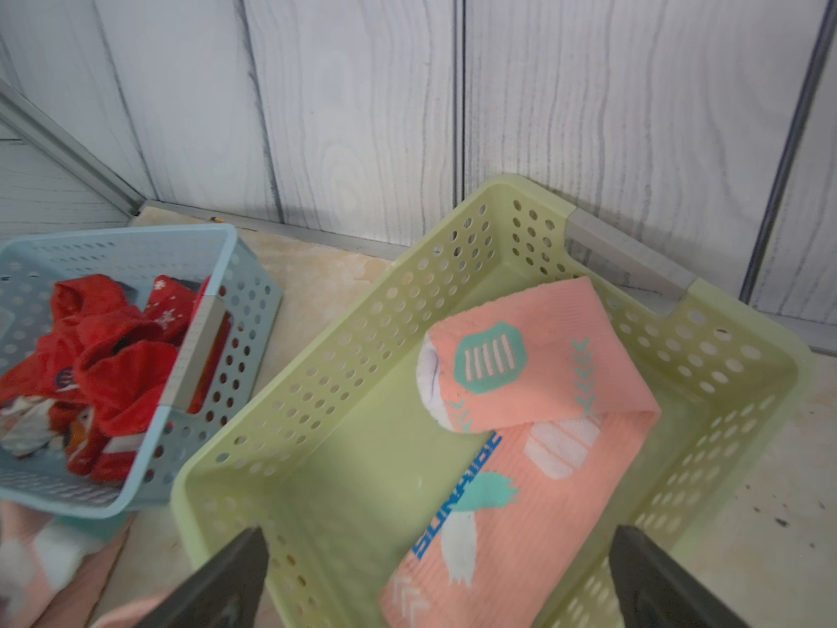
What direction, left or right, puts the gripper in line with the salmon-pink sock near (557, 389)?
right

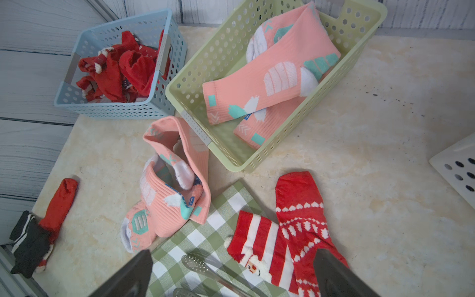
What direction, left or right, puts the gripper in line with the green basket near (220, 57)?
left

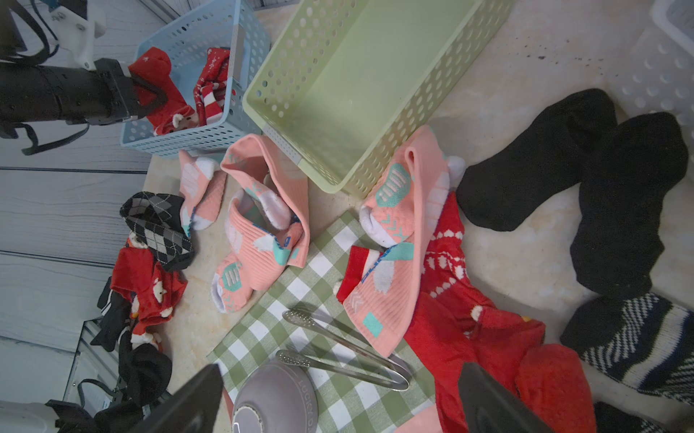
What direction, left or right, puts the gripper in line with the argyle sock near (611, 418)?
right

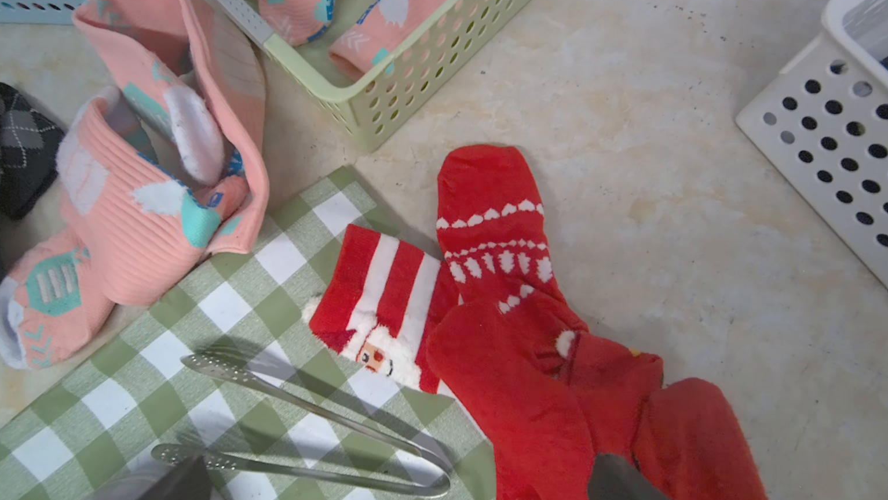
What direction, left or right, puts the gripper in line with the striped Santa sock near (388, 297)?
left

